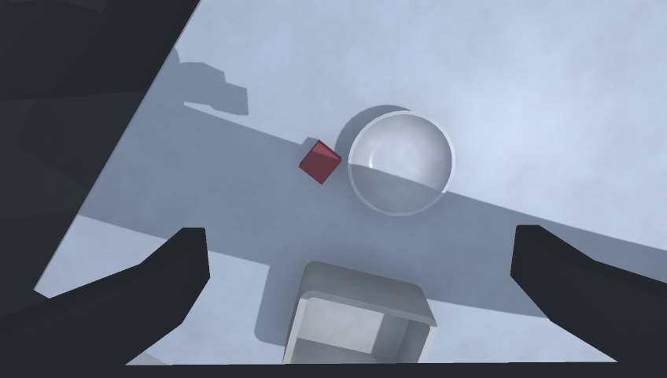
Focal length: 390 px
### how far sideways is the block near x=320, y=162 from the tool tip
2.0cm left.

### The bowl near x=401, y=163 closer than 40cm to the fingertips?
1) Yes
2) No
1

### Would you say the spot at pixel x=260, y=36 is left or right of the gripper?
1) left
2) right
1

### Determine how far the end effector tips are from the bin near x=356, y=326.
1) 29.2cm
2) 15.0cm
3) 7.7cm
1

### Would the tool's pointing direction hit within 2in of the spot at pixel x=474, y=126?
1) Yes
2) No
2

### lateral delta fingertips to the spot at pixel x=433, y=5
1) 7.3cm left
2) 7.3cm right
2

